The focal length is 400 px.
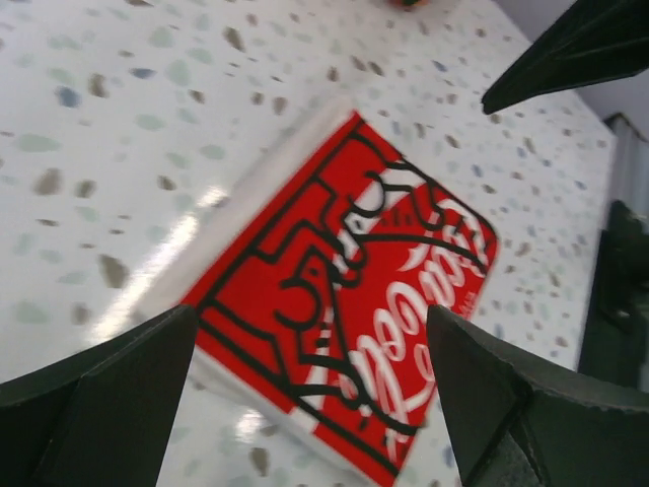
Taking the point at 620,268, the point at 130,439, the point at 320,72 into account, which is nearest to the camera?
the point at 130,439

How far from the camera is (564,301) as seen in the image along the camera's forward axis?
479 mm

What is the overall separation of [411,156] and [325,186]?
134mm

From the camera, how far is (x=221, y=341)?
25.9 cm

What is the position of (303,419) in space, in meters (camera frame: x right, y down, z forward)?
(-0.018, 0.116, 0.265)

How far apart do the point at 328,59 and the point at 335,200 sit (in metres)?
0.165

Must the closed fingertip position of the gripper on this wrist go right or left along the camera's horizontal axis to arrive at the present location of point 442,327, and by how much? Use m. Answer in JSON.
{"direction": "right", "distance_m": 0.044}

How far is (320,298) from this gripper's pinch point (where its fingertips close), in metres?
0.151

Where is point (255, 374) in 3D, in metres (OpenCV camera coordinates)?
(-0.050, 0.085, 0.261)

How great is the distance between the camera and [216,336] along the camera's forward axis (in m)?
0.258

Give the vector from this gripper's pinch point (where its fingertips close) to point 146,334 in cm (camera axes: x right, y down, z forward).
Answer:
(-4.3, 0.0, -3.9)

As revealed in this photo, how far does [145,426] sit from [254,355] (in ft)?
0.525

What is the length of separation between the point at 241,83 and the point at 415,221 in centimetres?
19.5

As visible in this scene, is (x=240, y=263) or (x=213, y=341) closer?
(x=213, y=341)

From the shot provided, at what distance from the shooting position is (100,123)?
0.280m

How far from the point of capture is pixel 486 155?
48.0 centimetres

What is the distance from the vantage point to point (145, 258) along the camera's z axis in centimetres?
27.2

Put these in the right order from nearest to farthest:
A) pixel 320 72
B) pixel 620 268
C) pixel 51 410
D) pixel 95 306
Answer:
1. pixel 51 410
2. pixel 95 306
3. pixel 320 72
4. pixel 620 268

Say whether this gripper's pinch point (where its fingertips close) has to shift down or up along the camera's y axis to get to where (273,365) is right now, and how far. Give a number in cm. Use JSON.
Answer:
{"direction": "down", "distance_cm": 5.6}

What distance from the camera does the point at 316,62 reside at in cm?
39.0

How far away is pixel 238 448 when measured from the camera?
0.884ft

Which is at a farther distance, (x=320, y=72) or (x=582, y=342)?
(x=582, y=342)

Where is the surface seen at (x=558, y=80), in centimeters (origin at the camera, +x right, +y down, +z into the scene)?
(12.1, -8.8, 20.7)

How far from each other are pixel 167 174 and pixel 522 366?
276mm

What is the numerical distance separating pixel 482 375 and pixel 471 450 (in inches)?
0.92

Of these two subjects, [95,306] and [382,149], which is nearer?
[95,306]

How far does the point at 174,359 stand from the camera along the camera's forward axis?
12.6cm
